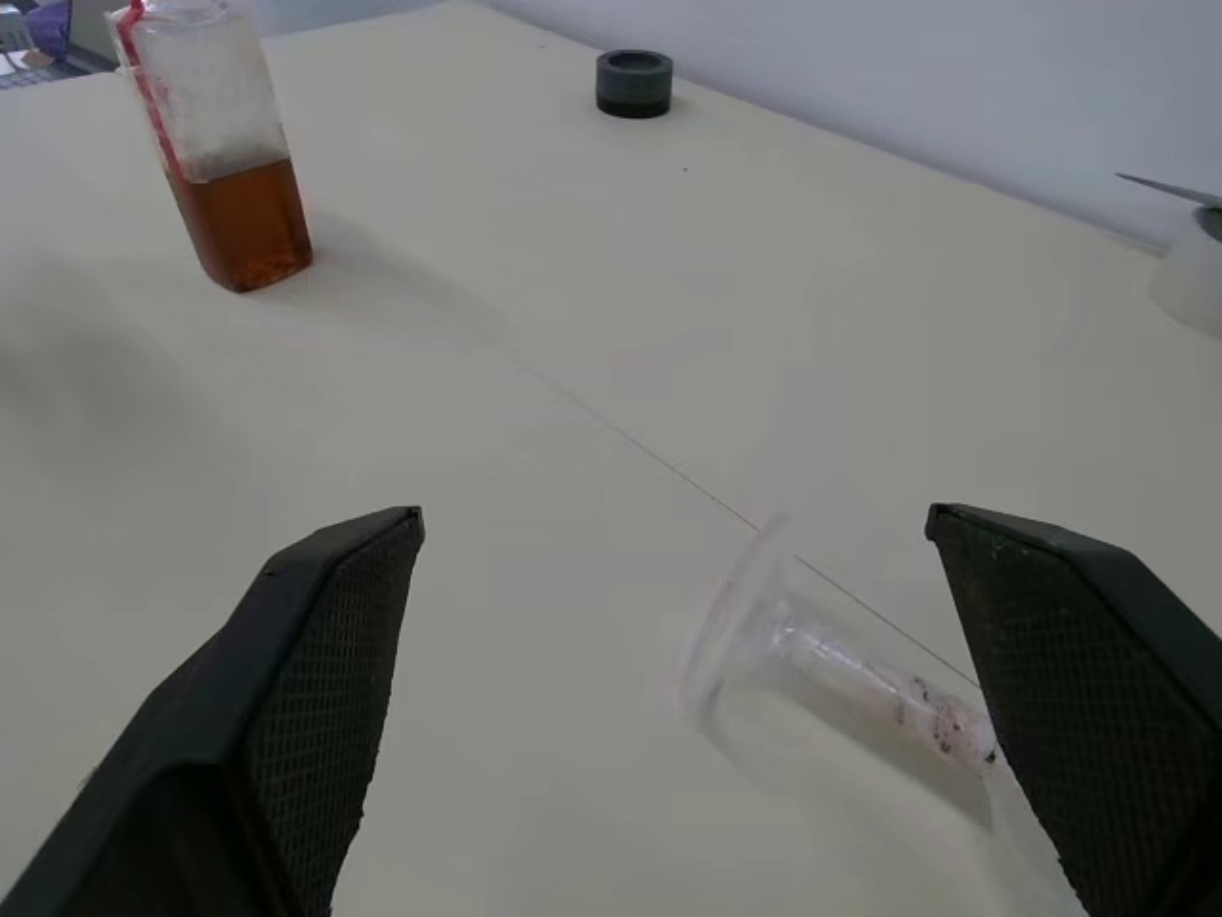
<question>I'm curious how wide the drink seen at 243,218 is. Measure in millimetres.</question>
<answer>Around 58 mm, I'd say.</answer>
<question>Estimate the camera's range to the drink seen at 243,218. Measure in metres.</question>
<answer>About 0.399 m from the camera.</answer>
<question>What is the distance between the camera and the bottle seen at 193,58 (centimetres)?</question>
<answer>Maybe 35.3 cm.</answer>
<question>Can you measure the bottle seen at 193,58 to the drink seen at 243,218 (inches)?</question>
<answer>The distance is about 3.0 in.</answer>
